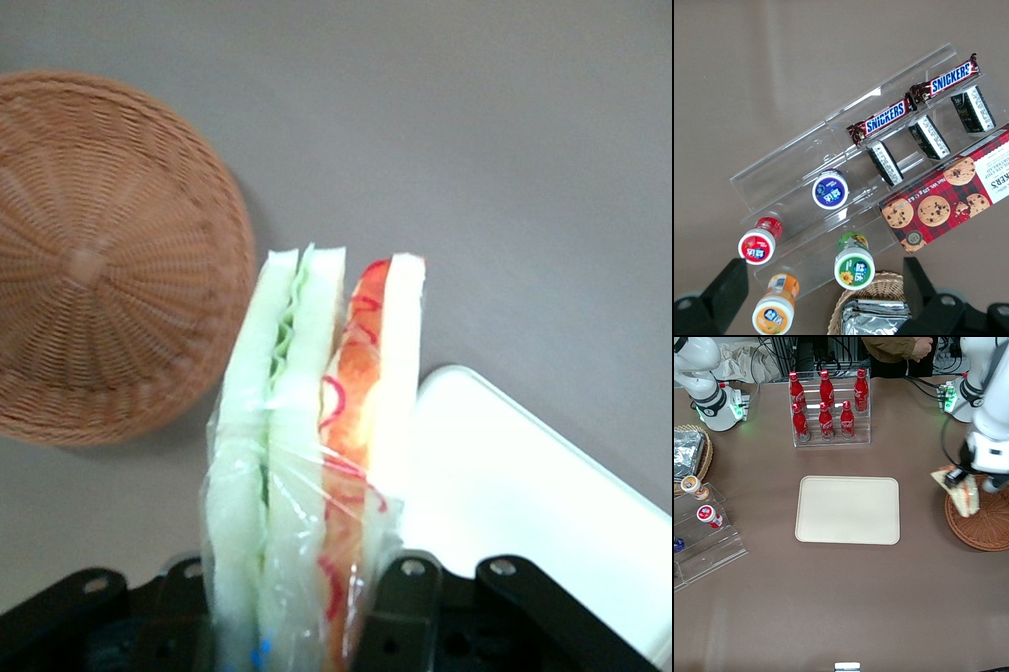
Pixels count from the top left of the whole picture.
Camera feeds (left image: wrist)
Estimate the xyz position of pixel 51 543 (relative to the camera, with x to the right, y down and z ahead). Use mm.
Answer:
(-264, 194, 516)

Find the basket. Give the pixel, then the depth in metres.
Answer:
(73, 250), 0.482 metres

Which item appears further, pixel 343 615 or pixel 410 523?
pixel 410 523

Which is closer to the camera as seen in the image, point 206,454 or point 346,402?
point 346,402

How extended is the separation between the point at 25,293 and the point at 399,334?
0.458 metres

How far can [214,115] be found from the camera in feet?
1.607

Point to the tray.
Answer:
[563,518]

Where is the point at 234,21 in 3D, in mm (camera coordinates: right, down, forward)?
(-89, -276, 485)

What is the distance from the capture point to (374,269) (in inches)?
5.34

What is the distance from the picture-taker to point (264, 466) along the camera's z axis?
0.104 meters

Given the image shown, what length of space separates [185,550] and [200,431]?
0.117m

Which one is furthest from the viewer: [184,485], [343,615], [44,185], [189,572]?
[184,485]

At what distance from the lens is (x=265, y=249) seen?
500 millimetres

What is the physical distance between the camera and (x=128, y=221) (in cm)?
48.1

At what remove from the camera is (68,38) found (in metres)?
0.483

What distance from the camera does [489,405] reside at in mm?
513

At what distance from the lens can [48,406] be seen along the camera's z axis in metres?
0.467

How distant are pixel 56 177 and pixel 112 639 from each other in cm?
45.9

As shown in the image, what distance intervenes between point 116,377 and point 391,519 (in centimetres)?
42.7
